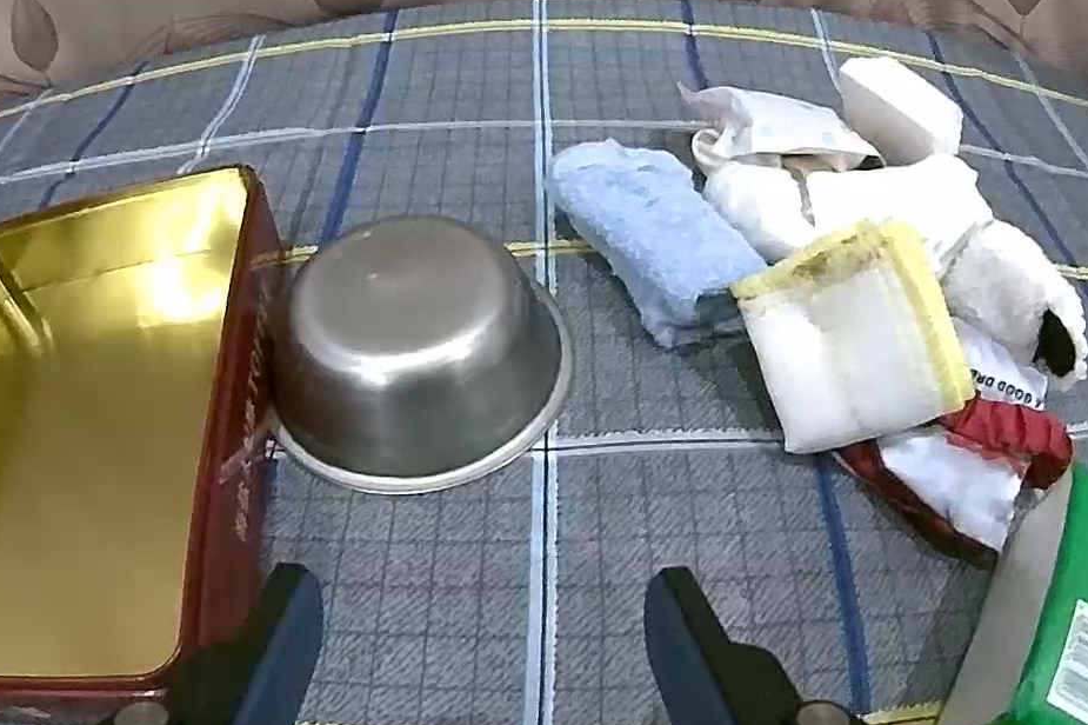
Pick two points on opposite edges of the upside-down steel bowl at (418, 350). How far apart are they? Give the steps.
Physical size ≈ 10.9 cm
Edge pixels: (422, 214), (422, 492)
Apparent size = 492 - 214 = 278 px
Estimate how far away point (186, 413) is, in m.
0.28
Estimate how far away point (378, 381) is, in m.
0.24
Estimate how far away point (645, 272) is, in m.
0.27
